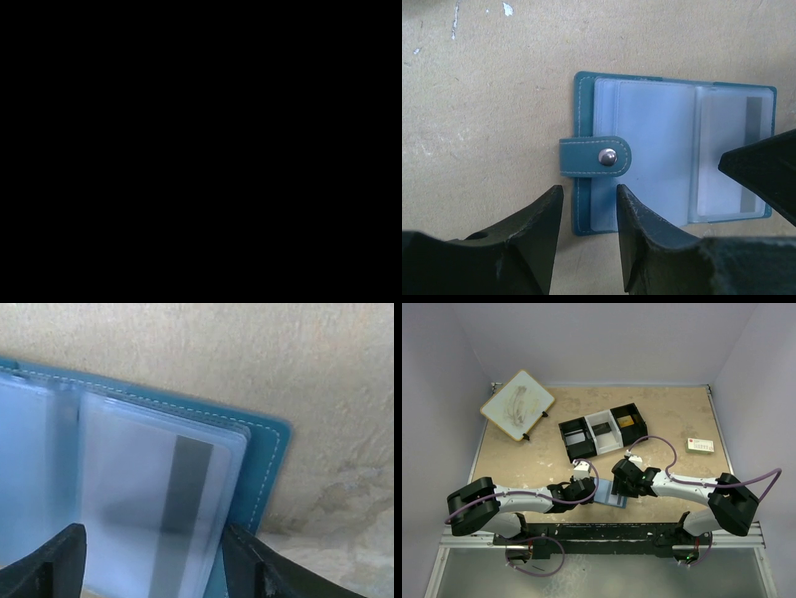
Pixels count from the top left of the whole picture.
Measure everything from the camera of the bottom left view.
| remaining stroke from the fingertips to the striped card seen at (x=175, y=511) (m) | 0.006 |
